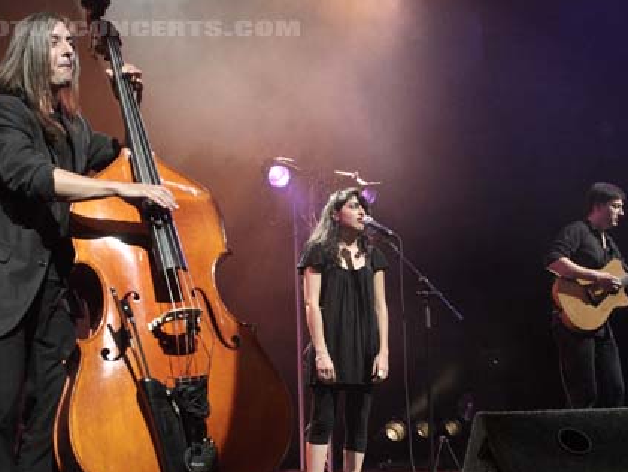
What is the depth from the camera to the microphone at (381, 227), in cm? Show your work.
Edge pixels: (364, 217), (395, 237)
Actual span parallel to the image plane ≈ 17.5 cm
Span in the image = √((395 − 364)² + (237 − 217)²) = 37 px
Focal length ≈ 920 px
Distance = focal length × actual span / span in the image = 920 × 17.5 / 37 = 435.1 cm
